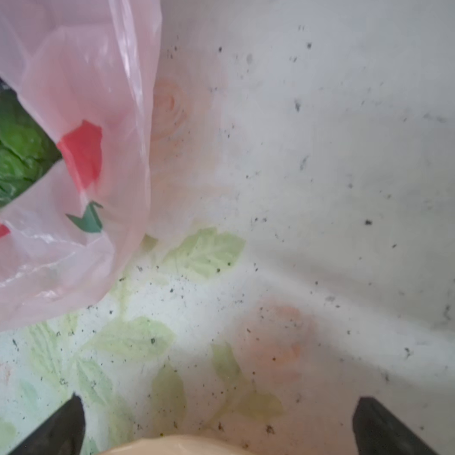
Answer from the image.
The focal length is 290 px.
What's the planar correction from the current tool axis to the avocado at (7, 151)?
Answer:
left: 11.3 cm, up: 6.2 cm
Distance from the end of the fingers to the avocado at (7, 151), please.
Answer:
15.8 cm
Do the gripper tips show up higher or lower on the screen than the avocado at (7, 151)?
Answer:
lower
